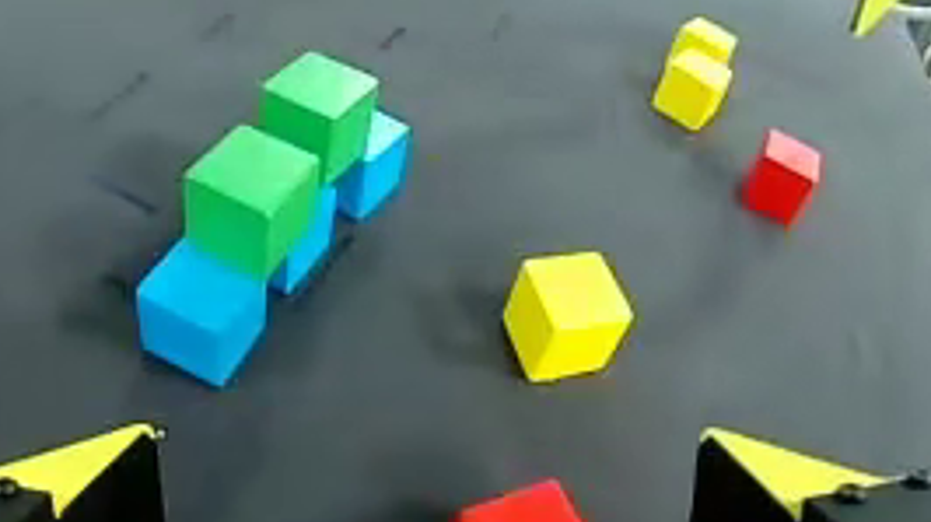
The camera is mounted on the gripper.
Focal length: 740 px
The width of the yellow cube at (x=568, y=313) is 42 millimetres.
The real-world distance between the blue cube at (x=201, y=313) and the green cube at (x=246, y=190) is approximately 38 millimetres.
